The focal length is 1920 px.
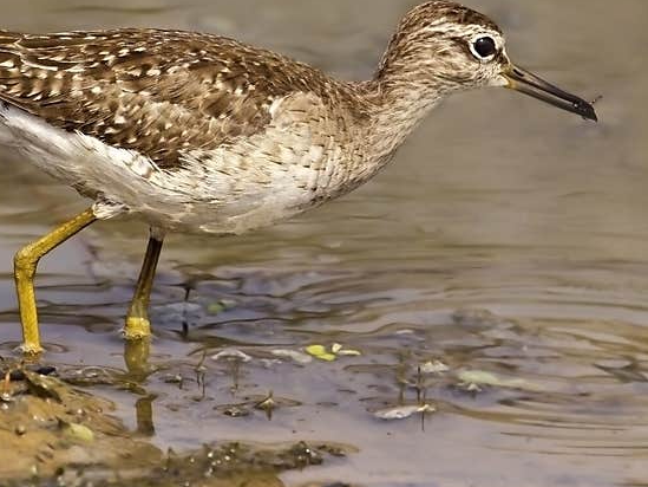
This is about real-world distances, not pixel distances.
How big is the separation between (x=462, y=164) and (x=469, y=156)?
0.57 feet

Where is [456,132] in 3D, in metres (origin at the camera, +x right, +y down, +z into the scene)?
(1.03, -0.86, 15.00)

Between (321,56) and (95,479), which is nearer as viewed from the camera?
(95,479)

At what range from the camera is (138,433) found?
951 centimetres

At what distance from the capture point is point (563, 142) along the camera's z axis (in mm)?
14863

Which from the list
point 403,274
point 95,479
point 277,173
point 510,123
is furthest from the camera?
point 510,123

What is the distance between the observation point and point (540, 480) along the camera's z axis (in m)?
9.26

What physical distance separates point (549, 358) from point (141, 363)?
2.32 metres

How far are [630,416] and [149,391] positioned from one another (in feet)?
8.35

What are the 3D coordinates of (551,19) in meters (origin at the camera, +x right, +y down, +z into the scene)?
(1.96, -1.92, 16.46)

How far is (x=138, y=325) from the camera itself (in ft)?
36.6

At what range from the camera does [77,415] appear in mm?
9279

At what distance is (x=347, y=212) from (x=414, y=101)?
85.1 inches

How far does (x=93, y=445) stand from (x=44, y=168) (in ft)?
7.59

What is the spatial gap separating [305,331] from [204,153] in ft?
4.75

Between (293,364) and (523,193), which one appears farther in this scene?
(523,193)

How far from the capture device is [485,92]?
1581 centimetres

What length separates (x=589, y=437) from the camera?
32.3 feet

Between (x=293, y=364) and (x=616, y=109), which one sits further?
(x=616, y=109)

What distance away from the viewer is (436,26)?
11.5m

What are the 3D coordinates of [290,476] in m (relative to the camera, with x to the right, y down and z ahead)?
(-0.15, 1.09, 9.04)

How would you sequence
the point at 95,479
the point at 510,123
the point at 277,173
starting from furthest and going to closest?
the point at 510,123 → the point at 277,173 → the point at 95,479

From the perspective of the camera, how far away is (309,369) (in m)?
10.7
